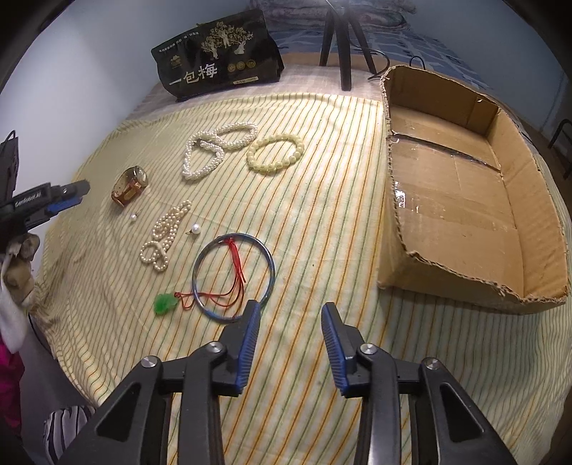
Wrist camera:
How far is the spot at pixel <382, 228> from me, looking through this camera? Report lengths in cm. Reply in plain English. Looking through the camera, the spot at pixel <382, 228> is about 16.2 centimeters away.
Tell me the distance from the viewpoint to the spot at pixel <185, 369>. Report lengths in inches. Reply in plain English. The depth of the spot at pixel <185, 369> is 2.6 inches.
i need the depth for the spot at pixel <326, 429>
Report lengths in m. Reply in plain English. In this image, the depth of the spot at pixel <326, 429> is roughly 0.110 meters.
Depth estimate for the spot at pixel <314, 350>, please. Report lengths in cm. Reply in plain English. The depth of the spot at pixel <314, 350> is 13.6 centimeters.
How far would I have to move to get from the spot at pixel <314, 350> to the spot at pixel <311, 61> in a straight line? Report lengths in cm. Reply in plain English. As the crow flies, the spot at pixel <314, 350> to the spot at pixel <311, 61> is 50.7 centimeters.
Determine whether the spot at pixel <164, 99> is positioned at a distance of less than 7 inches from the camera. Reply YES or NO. NO
